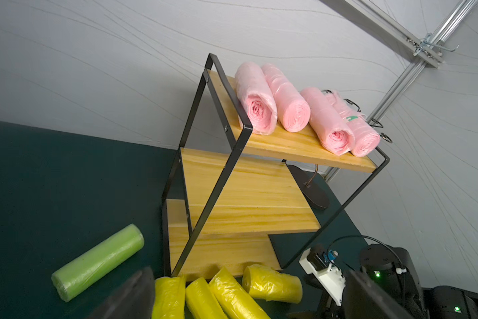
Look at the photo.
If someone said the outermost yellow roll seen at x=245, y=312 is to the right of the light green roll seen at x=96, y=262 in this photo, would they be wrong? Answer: no
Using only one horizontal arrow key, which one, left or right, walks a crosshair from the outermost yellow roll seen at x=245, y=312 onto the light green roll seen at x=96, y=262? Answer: left
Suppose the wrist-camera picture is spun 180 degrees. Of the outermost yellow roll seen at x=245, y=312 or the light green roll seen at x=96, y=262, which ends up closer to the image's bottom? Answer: the light green roll
